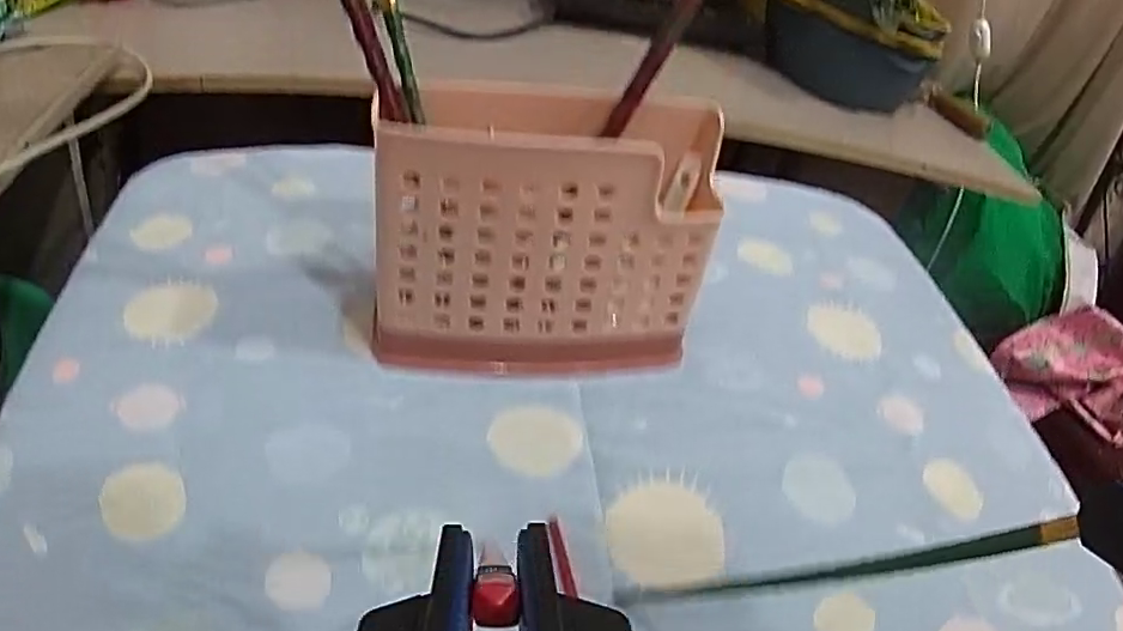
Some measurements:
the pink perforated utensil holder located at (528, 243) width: 18 centimetres
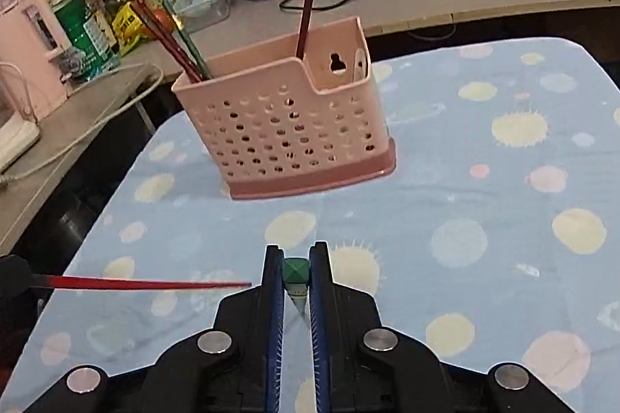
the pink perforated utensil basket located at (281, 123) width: 18 centimetres
